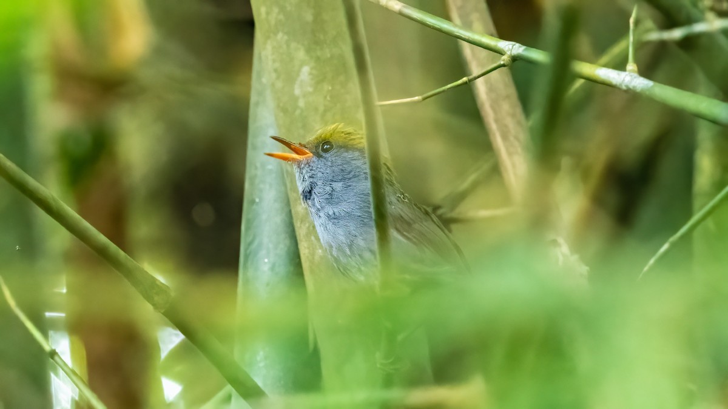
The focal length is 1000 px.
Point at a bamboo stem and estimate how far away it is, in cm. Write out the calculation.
Position in the image: (451, 85)
Endpoints: (377, 104), (511, 62)
Size in the image = √((511 - 377)² + (104 - 62)²) = 140 px
Real size ≈ 4.2 cm
Distance = focal length × real size / size in the image = 1000 × 4.2 / 140 = 30.0 cm
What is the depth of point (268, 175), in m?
0.400
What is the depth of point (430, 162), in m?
0.447
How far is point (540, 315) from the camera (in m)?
0.193
